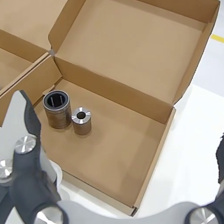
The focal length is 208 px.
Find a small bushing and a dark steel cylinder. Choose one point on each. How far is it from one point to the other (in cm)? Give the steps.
Small bushing: at (81, 121), depth ≈ 40.8 cm
Dark steel cylinder: at (57, 109), depth ≈ 39.5 cm
Difference in the image plane ≈ 5.1 cm
Depth difference = 40.8 - 39.5 = 1.3 cm
Distance = √(difference in the image plane² + depth difference²) = √(5.1² + 1.3²) = 5.3 cm
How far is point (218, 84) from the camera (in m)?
1.53
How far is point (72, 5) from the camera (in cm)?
48.2
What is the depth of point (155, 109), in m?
0.47
